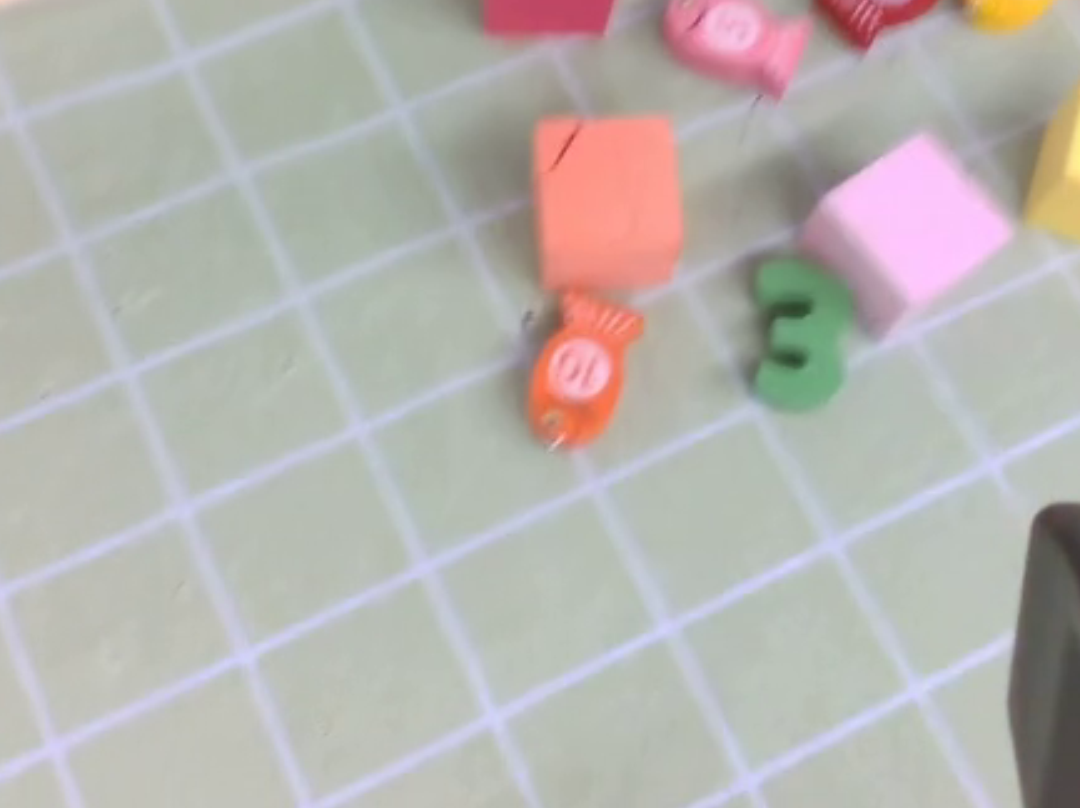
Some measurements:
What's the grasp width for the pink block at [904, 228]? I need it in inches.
1.6 inches.
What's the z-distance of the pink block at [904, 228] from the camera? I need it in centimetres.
38.2 centimetres.
